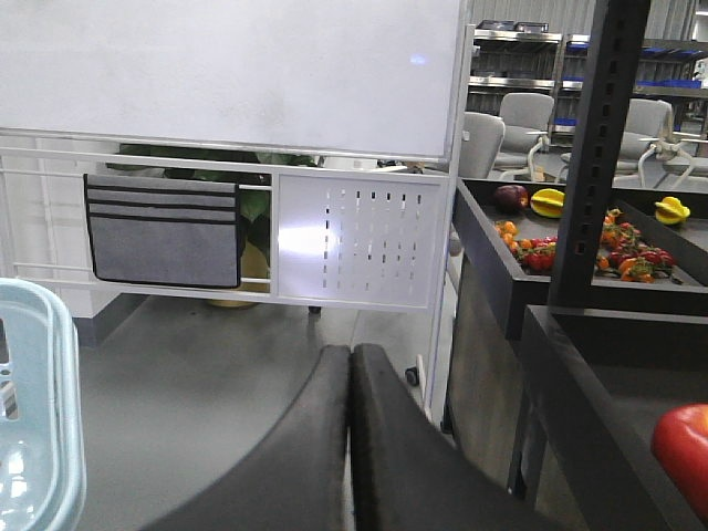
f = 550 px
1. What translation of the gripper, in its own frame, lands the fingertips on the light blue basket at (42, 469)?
20.7 centimetres left / 20.3 centimetres down / 19.6 centimetres forward
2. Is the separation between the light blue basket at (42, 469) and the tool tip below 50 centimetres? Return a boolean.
true
